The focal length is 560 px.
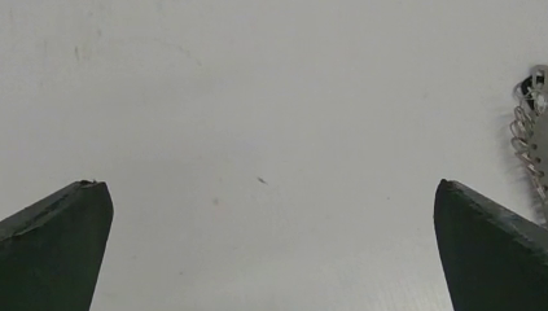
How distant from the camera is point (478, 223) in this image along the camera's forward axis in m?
0.118

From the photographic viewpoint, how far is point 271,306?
37.6 cm

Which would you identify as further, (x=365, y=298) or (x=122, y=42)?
(x=122, y=42)

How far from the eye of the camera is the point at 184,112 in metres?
0.427

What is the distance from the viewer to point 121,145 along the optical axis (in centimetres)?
42.5

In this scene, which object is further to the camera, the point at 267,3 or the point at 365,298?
the point at 267,3

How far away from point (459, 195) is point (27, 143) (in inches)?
15.14

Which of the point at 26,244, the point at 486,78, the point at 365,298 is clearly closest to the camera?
the point at 26,244

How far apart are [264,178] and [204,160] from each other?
47mm

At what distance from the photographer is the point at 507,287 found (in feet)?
0.340

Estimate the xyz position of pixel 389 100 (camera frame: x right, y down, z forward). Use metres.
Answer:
(0.084, -0.040, 0.408)

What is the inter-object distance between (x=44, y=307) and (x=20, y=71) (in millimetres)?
395

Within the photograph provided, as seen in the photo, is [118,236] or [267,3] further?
[267,3]

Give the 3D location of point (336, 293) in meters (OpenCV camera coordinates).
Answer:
(0.041, 0.090, 0.373)

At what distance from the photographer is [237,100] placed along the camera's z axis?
1.389ft

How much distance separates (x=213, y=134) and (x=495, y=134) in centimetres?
20.1

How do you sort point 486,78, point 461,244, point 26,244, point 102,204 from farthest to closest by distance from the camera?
1. point 486,78
2. point 102,204
3. point 461,244
4. point 26,244

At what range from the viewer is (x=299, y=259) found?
0.382 m

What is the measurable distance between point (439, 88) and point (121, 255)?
25.7 cm

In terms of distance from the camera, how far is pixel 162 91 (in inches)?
17.10

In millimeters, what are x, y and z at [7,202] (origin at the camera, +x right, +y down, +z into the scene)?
(-200, 35, 422)

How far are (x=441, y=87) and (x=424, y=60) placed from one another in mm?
25

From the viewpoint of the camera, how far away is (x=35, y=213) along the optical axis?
11.5cm
